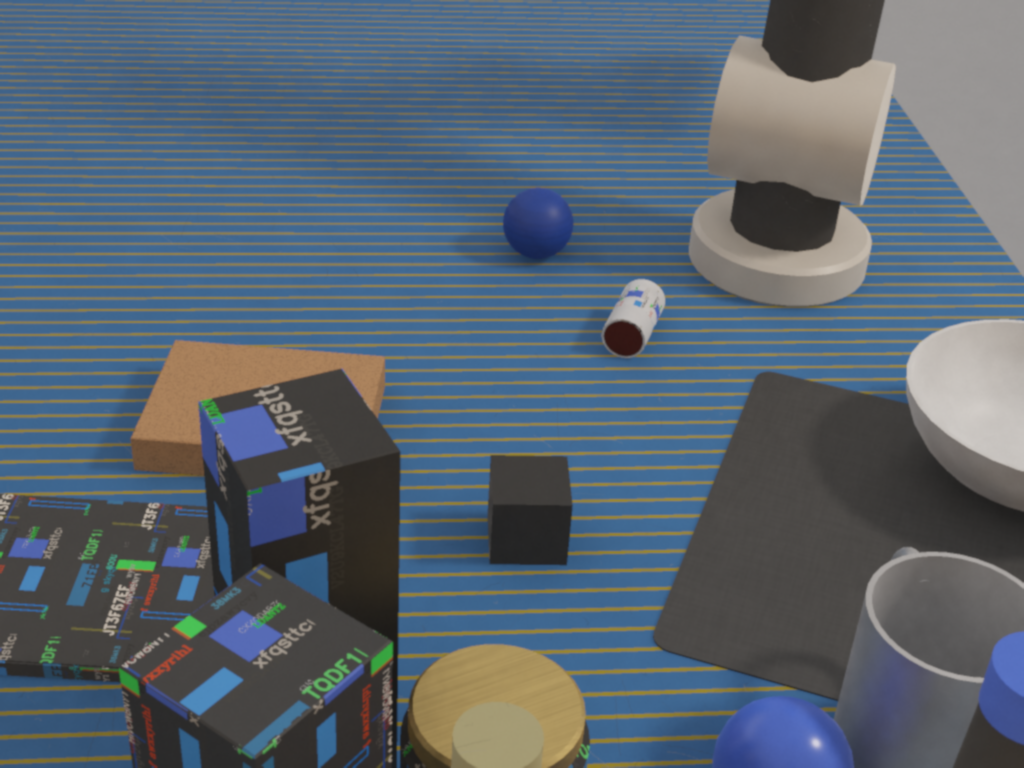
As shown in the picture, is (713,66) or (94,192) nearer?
(94,192)

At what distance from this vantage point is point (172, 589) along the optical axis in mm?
851

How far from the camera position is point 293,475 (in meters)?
0.63

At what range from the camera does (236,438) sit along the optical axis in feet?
2.13

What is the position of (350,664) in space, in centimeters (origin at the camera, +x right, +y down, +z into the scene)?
(-6.0, 10.5, 55.6)

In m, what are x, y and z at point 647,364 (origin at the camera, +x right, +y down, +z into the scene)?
(0.099, -0.014, 1.086)

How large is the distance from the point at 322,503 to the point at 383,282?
53.3 centimetres

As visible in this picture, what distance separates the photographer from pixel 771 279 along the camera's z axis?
1.15 meters

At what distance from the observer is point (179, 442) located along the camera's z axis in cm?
93.9

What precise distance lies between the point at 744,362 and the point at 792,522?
18.3cm

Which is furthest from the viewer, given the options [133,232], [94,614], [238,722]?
[133,232]

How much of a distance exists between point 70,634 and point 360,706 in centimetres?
31.2

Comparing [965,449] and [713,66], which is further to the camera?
[713,66]

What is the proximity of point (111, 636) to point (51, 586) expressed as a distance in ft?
0.19

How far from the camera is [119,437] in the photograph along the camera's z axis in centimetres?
98.2

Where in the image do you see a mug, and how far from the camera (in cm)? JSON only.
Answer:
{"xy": [936, 630], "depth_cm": 79.0}

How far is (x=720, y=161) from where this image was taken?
1.13 m

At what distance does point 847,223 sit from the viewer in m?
1.21

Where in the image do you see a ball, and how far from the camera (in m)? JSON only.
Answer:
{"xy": [538, 223], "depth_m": 1.165}
